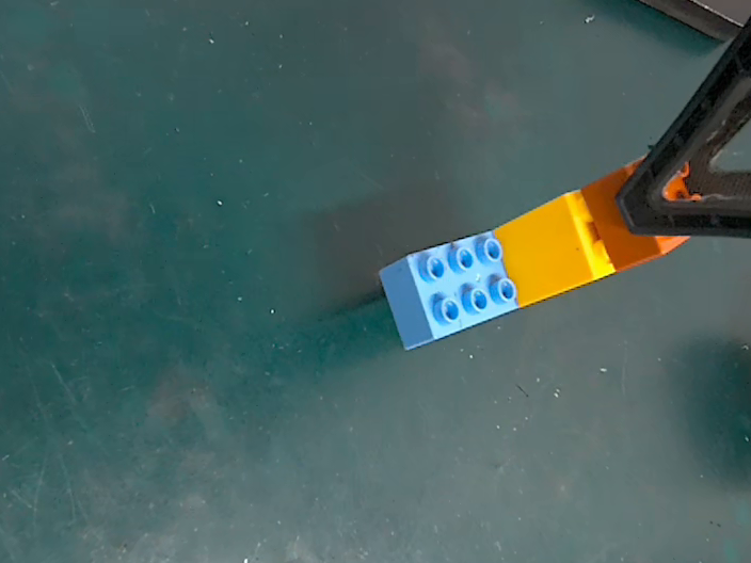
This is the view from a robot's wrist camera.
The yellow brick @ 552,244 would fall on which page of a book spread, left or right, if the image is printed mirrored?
left

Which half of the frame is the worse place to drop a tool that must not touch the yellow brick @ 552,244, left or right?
right

